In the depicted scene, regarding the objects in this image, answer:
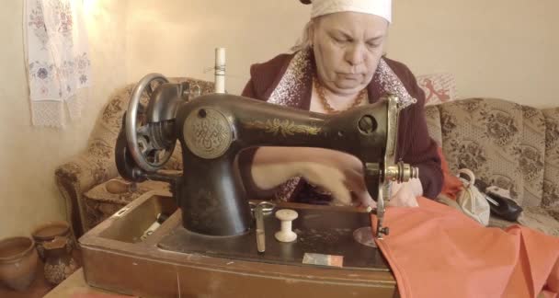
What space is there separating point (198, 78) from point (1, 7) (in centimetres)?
139

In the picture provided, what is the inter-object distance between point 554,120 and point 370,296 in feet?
8.21

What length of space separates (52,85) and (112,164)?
23.6 inches

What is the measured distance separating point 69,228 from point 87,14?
1.42 meters

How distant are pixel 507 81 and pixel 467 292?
261 centimetres

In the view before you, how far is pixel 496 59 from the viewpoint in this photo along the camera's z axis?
280 centimetres

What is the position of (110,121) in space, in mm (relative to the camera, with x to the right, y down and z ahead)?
(-1161, -187, 2783)

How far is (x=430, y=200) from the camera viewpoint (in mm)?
1035

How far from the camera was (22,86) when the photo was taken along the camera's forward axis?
2.26 m

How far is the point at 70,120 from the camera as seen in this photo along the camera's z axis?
2.61 metres

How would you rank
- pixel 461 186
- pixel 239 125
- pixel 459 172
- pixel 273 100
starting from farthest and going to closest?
pixel 459 172 → pixel 461 186 → pixel 273 100 → pixel 239 125

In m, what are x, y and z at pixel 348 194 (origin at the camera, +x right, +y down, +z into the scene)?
(0.15, 0.10, 0.88)

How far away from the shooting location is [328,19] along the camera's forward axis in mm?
1070

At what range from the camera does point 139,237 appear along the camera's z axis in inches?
38.0

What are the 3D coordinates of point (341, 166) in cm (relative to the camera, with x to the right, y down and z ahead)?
(13, 4, 88)

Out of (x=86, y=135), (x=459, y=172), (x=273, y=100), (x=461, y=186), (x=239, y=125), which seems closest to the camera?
(x=239, y=125)

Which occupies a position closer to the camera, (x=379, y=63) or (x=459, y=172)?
(x=379, y=63)

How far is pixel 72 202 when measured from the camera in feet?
7.80

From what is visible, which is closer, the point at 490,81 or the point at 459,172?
the point at 459,172

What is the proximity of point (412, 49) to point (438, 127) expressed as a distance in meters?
0.65

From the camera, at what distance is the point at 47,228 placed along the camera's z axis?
2297 mm

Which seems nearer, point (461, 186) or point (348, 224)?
point (348, 224)

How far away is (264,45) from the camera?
3.03 metres
